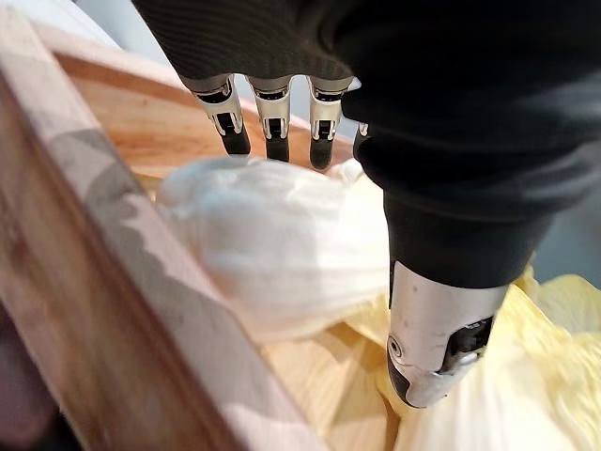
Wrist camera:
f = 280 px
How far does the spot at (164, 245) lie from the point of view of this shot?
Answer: 6.5 cm
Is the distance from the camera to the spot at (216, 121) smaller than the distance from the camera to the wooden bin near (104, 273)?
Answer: no
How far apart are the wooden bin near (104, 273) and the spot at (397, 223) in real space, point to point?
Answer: 6.4 cm
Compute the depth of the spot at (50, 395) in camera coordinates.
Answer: 8.2 cm
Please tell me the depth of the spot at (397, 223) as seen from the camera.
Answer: 6.4 cm
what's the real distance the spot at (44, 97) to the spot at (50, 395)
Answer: 8.2 cm
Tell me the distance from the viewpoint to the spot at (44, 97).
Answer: 6.9 cm
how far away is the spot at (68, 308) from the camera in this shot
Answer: 7.0 cm
